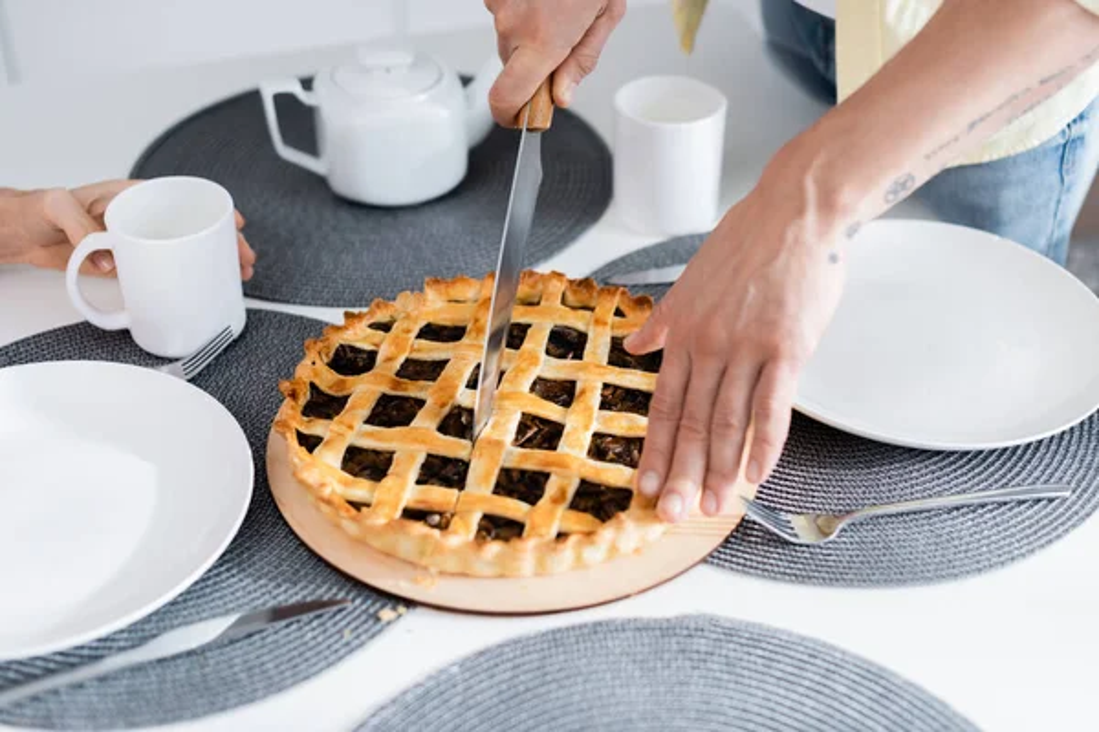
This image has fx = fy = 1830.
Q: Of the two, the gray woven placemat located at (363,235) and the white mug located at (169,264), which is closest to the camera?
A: The white mug is closer to the camera.
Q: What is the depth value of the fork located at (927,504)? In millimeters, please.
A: The camera is 1096 mm from the fork located at (927,504).
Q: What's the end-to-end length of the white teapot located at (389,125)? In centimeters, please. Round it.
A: Somewhere around 17 cm.
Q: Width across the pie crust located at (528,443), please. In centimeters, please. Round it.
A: Maybe 22 cm.
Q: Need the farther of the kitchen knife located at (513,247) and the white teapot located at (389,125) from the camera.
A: It's the white teapot.
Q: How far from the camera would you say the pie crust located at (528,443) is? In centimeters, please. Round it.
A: Around 111 cm.
